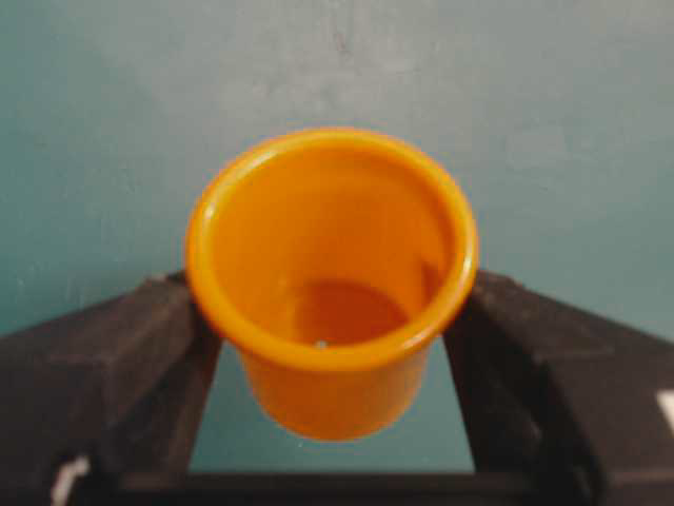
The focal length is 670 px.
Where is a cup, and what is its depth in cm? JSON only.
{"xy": [333, 237], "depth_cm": 15.7}
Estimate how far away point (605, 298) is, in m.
0.236
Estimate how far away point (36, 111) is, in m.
0.285
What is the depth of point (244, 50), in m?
0.299
